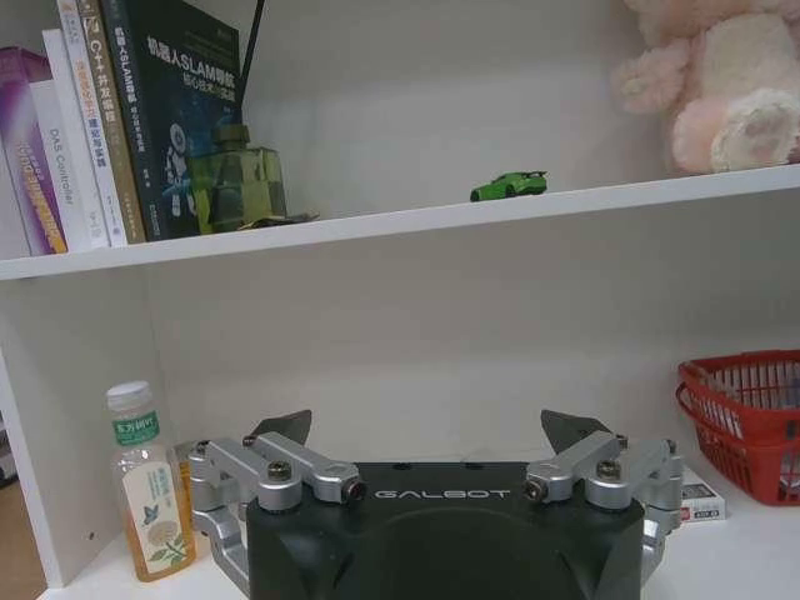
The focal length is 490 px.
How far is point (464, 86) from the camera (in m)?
0.61
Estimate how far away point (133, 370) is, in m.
0.66
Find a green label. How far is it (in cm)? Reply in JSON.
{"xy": [136, 429], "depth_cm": 49.7}
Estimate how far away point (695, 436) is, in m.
0.66
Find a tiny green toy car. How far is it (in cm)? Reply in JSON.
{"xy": [510, 185], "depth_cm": 45.0}
